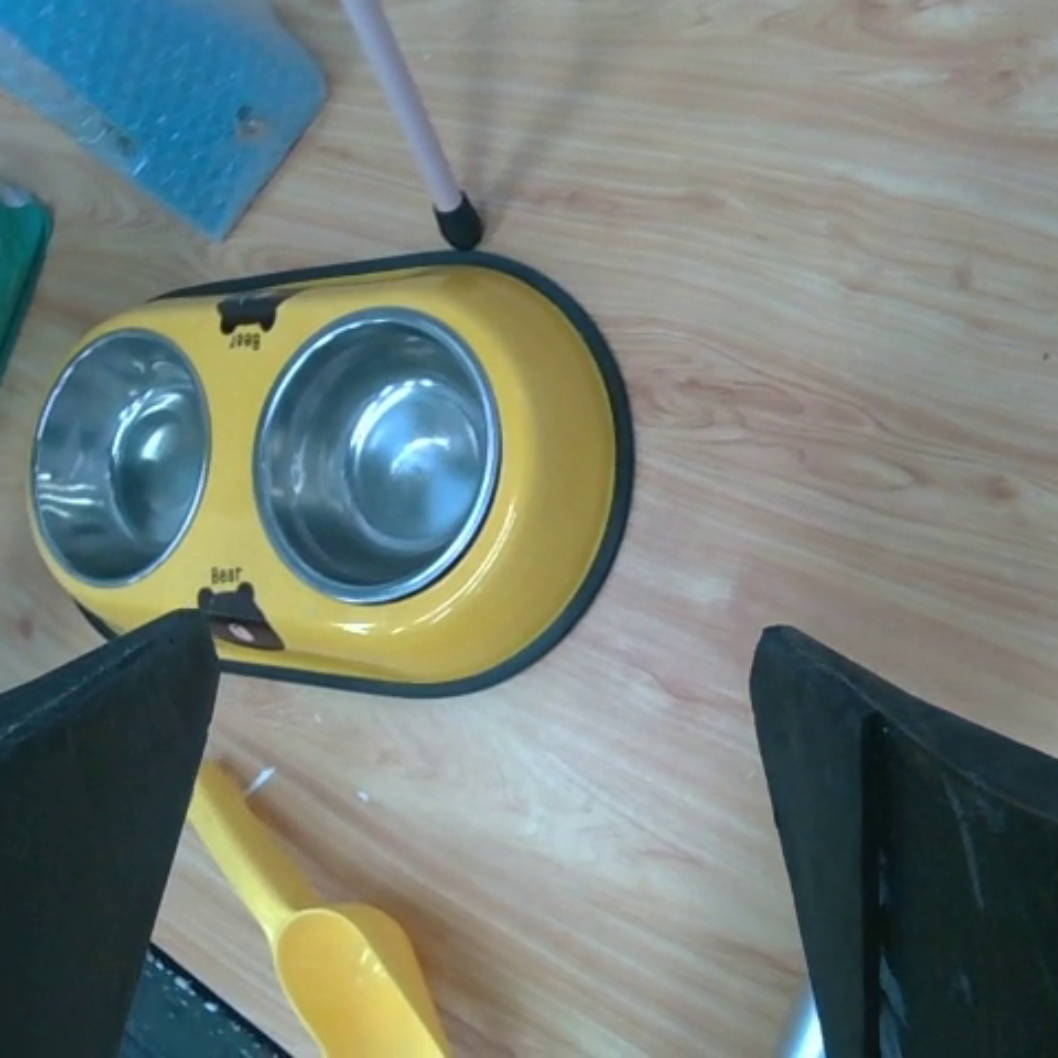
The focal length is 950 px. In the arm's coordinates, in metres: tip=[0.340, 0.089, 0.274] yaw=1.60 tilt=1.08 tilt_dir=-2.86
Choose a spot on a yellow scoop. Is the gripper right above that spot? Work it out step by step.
Yellow scoop: at (349, 968)
Spot straight below the gripper: (785, 648)
Error right in the image ≈ -0.185 m
Error up in the image ≈ -0.137 m
Image right, in the arm's axes = (cos(yaw), sin(yaw)) = (cos(1.60), sin(1.60)) = (-0.029, 1.000)
Image up, in the arm's axes = (-sin(yaw), cos(yaw)) = (-1.000, -0.029)
Move = error right × image right + error up × image up = -0.185 × (-0.029, 1.000) + (-0.137) × (-1.000, -0.029) = (0.142, -0.181) m
Target = tip + move = (0.340, 0.089) + (0.142, -0.181) = (0.482, -0.092) m
Length of the move = √(0.142² + (-0.181)²) = 0.230 m
Lined up (within 0.02 m)? 0.230 ≥ 0.02, so no
